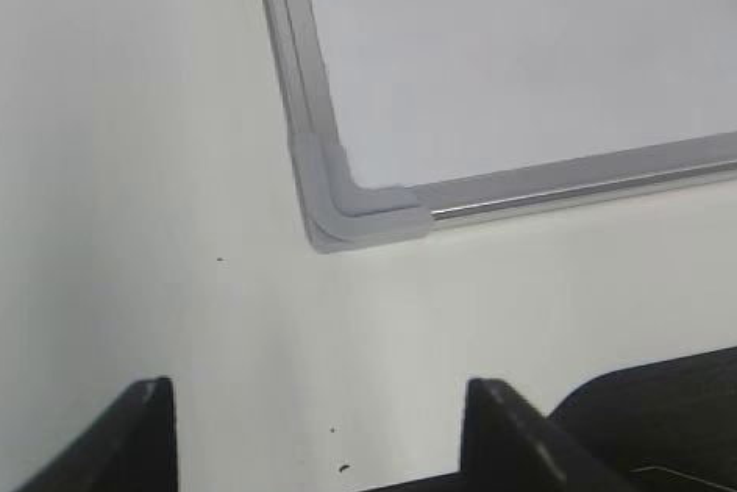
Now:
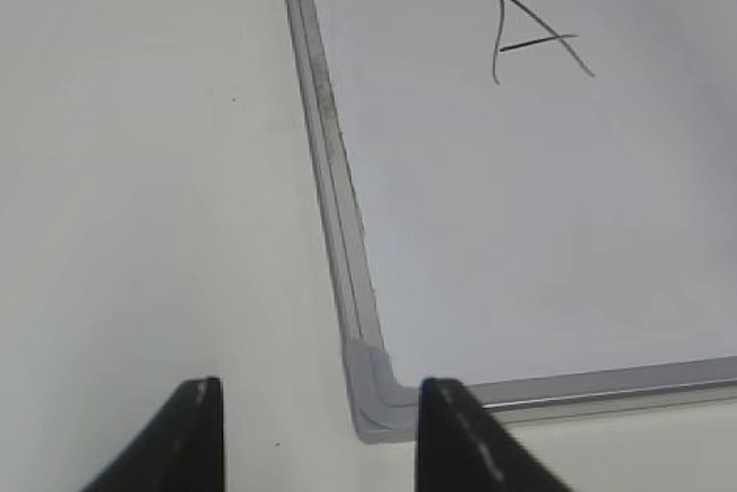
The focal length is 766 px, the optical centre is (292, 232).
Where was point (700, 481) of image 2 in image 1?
[689, 274]
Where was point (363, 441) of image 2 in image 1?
[317, 251]
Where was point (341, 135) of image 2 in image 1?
out of view
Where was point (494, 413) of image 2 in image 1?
[468, 213]
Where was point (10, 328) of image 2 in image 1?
out of view
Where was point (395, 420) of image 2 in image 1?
[355, 232]
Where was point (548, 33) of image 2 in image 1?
out of view
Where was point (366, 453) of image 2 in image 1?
[322, 261]
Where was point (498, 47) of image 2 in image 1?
out of view
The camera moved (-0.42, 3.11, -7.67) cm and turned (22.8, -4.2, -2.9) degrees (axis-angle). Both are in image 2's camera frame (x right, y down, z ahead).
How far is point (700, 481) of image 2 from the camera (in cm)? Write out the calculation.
Match in image 1: (689, 274)
Lens distortion: small
Without the rotation = (689, 274) rotated by (-22.8, 4.2, 2.9) degrees = (806, 641)
Shift in y = 641 - 481 = 160 px
Pixels from centre = 641 - 232 = 409 px
Depth = (focal length * move down - pixels from centre * move ahead) / shift = (766 * 3.11 - 409 * (-7.67)) / 160 = (2382.26 - (-3137.03)) / 160 = 5519.29 / 160 = 34.5 cm
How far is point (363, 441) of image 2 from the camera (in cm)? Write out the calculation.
Match in image 1: (317, 251)
Lens distortion: small
Without the rotation = (317, 251) rotated by (-22.8, 4.2, 2.9) degrees = (370, 581)
Shift in y = 581 - 441 = 140 px
Pixels from centre = 581 - 232 = 349 px
Depth = (focal length * move down - pixels from centre * move ahead) / shift = (766 * 3.11 - 349 * (-7.67)) / 140 = (2382.26 - (-2676.83)) / 140 = 5059.09 / 140 = 36.1 cm
